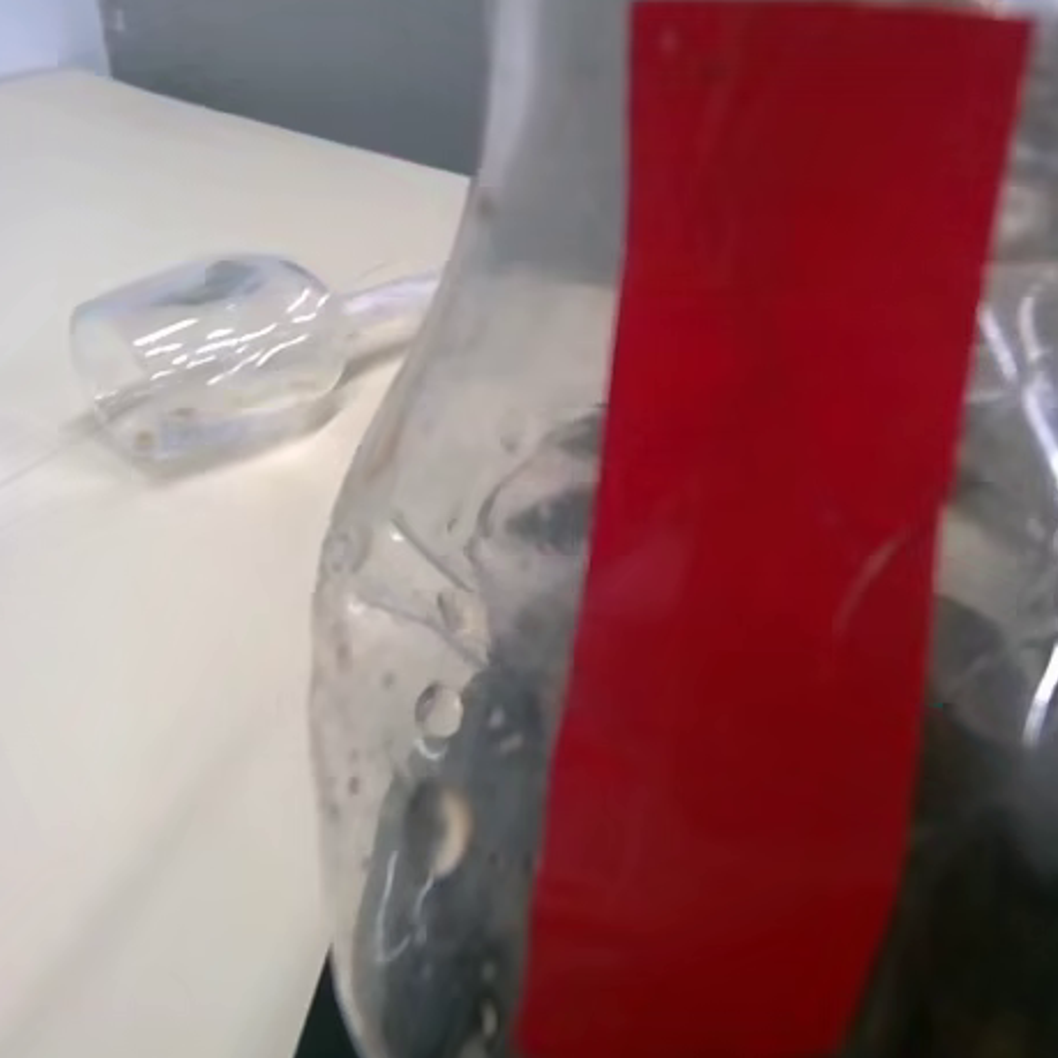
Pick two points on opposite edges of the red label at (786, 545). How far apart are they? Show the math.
Actual span ~ 2.1 cm
Opposite edges: (596, 524), (930, 562)
Span in pixels = sqrt((930 - 596)**2 + (562 - 524)**2) = 336 px
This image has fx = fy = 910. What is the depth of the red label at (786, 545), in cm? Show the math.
Depth = focal length * actual span / span in pixels = 910 * 2.1 / 336 = 5.7 cm
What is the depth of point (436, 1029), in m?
0.064
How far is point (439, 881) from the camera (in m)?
0.066
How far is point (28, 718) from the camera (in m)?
0.248
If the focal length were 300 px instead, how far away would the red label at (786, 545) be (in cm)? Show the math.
Depth = focal length * actual span / span in pixels = 300 * 2.1 / 336 = 1.9 cm
